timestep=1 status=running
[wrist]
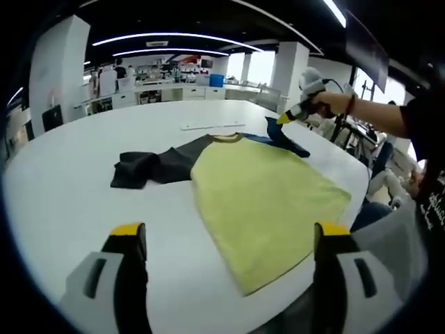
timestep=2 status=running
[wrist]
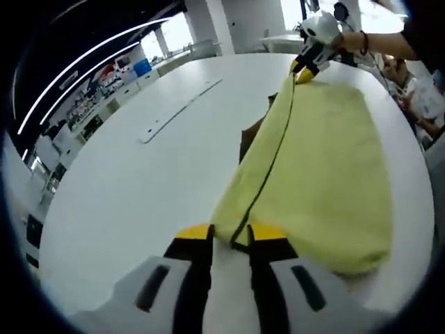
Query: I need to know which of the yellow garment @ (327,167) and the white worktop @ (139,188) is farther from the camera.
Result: the white worktop
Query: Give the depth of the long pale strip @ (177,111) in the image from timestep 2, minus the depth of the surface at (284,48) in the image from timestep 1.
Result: -311.0 centimetres
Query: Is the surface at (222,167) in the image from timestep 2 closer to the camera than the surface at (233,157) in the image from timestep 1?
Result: yes
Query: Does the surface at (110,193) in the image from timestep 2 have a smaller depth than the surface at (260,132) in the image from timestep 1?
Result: yes
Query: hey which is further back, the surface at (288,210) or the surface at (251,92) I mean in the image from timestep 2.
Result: the surface at (251,92)
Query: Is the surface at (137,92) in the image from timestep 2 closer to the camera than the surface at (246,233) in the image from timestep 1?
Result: no
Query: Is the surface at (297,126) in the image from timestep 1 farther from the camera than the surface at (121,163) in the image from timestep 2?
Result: yes
